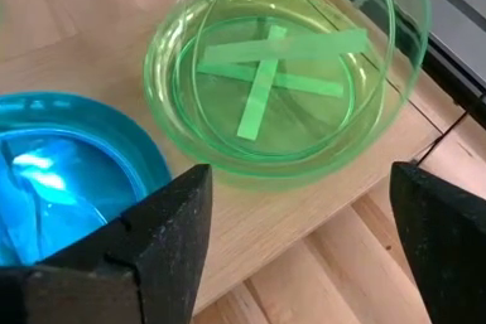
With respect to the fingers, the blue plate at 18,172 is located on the left.
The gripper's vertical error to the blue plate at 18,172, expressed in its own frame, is 55 millimeters down.
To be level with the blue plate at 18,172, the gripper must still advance 102 millimeters.
